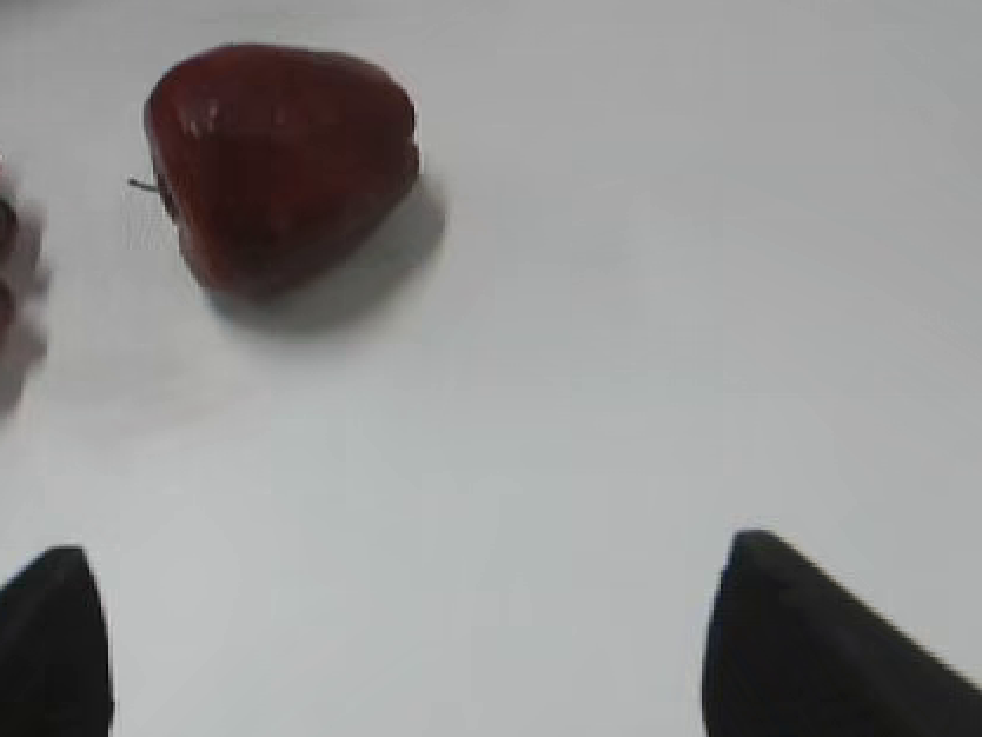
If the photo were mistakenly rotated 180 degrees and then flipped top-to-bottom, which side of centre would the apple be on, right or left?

right

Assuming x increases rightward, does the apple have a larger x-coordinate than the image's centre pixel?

no

